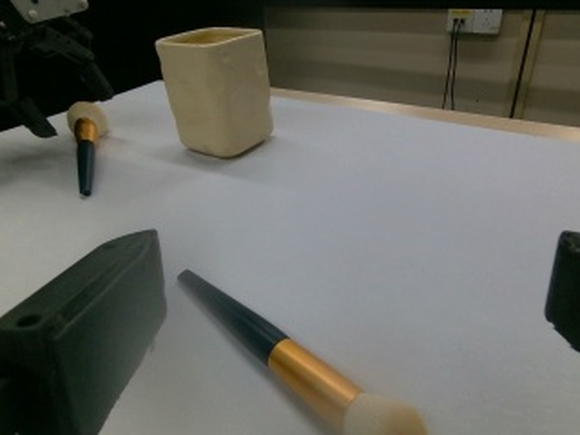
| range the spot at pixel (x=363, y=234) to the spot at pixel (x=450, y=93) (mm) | 1335 |
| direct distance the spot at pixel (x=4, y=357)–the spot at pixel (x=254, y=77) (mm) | 355 |
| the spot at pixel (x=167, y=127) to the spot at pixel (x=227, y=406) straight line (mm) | 387 |
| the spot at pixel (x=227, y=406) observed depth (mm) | 177 |
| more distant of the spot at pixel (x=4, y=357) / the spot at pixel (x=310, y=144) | spot at pixel (x=310, y=144) |
